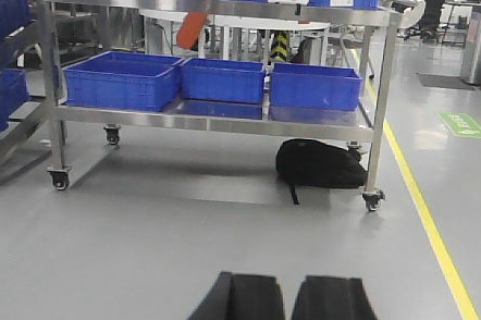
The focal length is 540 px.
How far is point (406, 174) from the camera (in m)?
2.972
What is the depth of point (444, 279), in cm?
195.2
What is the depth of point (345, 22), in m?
2.264
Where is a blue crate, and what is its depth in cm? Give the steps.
Location: (113, 81)
Edges: (65, 76), (180, 84)
Span in the image = √((180 − 65)² + (84 − 76)²) = 115 px
True span ≈ 53.3 cm
Depth = focal length × true span / span in the image = 540 × 53.3 / 115 = 250.3 cm
